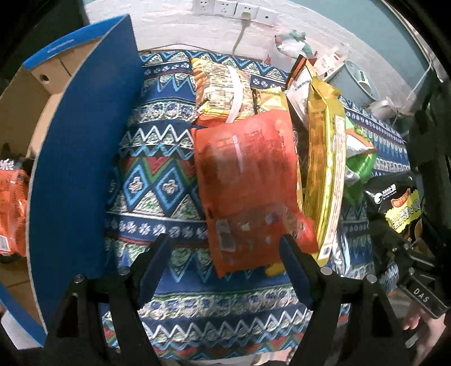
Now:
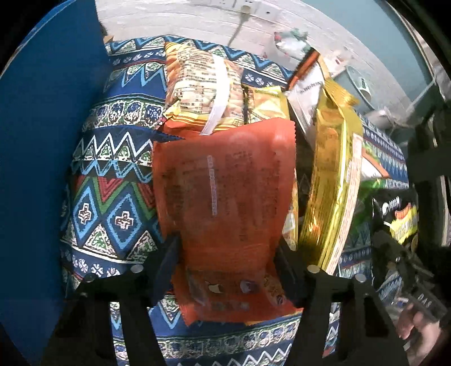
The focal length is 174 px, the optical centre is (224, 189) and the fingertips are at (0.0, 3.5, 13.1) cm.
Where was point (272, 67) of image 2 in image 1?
[273, 72]
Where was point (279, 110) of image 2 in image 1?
[280, 105]
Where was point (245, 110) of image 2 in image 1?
[255, 106]
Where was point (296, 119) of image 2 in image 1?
[294, 110]
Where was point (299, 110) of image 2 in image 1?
[296, 104]
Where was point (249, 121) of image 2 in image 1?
[258, 113]
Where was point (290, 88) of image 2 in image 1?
[288, 87]
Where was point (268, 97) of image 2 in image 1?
[271, 96]
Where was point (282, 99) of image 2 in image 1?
[282, 96]
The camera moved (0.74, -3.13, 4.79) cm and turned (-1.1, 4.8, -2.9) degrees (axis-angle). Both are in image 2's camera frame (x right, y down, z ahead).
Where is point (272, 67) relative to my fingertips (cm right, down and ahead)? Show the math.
Match in image 1: (273, 72)
Lens distortion: too large to triangulate
Depth ≈ 17.1 cm
Right of the camera ≈ 5.9 cm
Down from the camera ≈ -15.2 cm
From the fingertips = (right, down, depth) − fingertips = (5.9, -15.2, 17.1) − (0.0, 3.5, 13.1) = (5.9, -18.7, 4.0) cm
Would the fingertips close on that exact spot? no
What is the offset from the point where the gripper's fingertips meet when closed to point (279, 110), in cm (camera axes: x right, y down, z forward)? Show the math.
Match in image 1: (280, 105)
Lens distortion: too large to triangulate
Depth ≈ 14.2 cm
Right of the camera ≈ 5.1 cm
Down from the camera ≈ -7.3 cm
From the fingertips = (right, down, depth) − fingertips = (5.1, -7.3, 14.2) − (0.0, 3.5, 13.1) = (5.1, -10.8, 1.1) cm
Would the fingertips close on that exact spot? no
